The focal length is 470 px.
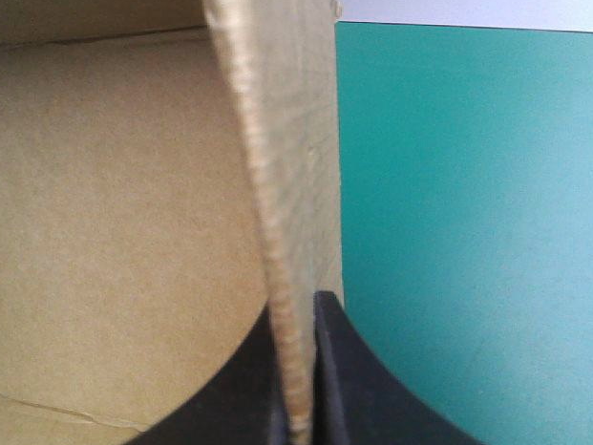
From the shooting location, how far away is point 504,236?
1.205 feet

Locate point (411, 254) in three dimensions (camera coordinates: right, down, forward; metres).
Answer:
(0.095, 0.026, 0.394)

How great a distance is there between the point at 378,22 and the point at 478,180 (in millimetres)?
232

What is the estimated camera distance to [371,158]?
17.64 inches

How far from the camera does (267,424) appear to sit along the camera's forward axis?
0.218 feet

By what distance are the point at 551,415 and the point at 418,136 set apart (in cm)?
24.5

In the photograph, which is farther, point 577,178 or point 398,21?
point 398,21

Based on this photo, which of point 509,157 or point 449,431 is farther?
point 509,157

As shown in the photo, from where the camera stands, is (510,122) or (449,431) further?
(510,122)

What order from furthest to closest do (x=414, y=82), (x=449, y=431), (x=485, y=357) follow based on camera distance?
(x=414, y=82) > (x=485, y=357) > (x=449, y=431)

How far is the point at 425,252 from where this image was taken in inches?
15.33

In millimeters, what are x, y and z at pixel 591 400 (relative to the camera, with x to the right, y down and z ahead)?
(187, 113, 306)

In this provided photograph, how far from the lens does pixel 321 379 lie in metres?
0.087

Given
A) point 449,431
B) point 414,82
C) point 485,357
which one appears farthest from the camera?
point 414,82

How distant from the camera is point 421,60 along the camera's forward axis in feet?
1.539

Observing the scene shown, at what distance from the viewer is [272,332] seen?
0.095 metres

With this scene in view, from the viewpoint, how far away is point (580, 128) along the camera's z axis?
0.374 meters

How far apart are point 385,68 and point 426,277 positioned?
0.229m

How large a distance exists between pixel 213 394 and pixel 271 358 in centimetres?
1.5

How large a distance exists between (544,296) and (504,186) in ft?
0.303

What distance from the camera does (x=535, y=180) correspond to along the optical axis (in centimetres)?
37.4

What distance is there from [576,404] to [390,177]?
0.220m

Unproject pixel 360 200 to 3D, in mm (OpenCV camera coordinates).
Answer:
(59, -21, 436)
